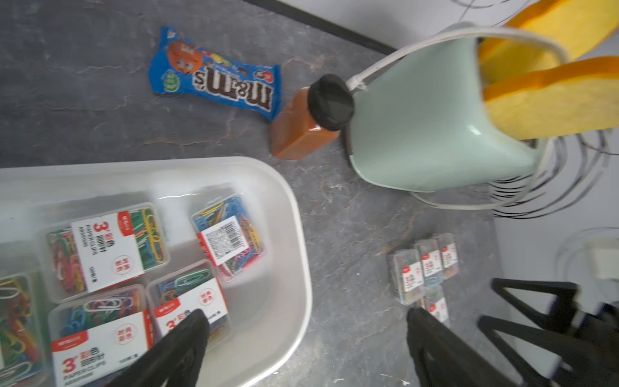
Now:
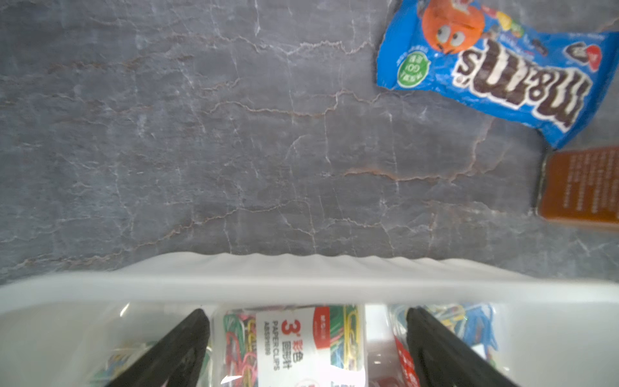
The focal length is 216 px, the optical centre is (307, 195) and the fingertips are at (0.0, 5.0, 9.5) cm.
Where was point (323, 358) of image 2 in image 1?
[130, 240]
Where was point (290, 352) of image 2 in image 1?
[103, 242]
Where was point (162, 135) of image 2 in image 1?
out of view
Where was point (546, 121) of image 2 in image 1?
[255, 106]
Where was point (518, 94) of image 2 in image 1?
[233, 93]
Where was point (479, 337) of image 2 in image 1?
[235, 213]
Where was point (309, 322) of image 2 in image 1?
[115, 221]
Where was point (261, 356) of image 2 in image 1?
[81, 248]
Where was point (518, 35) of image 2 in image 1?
[228, 65]
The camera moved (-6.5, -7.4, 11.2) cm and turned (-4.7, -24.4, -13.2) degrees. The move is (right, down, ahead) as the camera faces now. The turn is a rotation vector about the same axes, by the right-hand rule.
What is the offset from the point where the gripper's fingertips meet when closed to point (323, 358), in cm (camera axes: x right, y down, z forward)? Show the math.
In image 1: (130, 240)
Lens distortion: small
Corrected for the turn = (130, 240) rotated by (4.7, 24.4, 13.2) degrees = (247, 191)
Parallax in y = 191 − 358 = -167 px
Pixels from centre = 191 − 195 = -4 px
Depth = (focal length × move down − pixels from centre × move ahead) ÷ parallax = (216 × (-7.4) − (-4) × 11.2) ÷ (-167) = (-1598.4 − (-44.8)) ÷ (-167) = -1553.6 ÷ (-167) = 9.3 cm
Right of the camera ≈ 0.7 cm
Down from the camera ≈ 6.6 cm
Offset = (right, down, depth) − fingertips = (0.7, 6.6, 9.3) − (0.0, 5.0, 9.5) = (0.7, 1.6, -0.2) cm
Between the fingers? maybe
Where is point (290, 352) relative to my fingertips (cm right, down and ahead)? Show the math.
In image 1: (103, 242)
Lens distortion: small
Corrected for the turn = (103, 242) rotated by (4.7, 24.4, 13.2) degrees = (231, 188)
Parallax in y = 188 − 352 = -164 px
Pixels from centre = 188 − 195 = -7 px
Depth = (focal length × move down − pixels from centre × move ahead) ÷ parallax = (216 × (-7.4) − (-7) × 11.2) ÷ (-164) = (-1598.4 − (-78.4)) ÷ (-164) = -1520 ÷ (-164) = 9.3 cm
Right of the camera ≈ -0.7 cm
Down from the camera ≈ 6.3 cm
Offset = (right, down, depth) − fingertips = (-0.7, 6.3, 9.3) − (0.0, 5.0, 9.5) = (-0.7, 1.3, -0.2) cm
Between the fingers? maybe
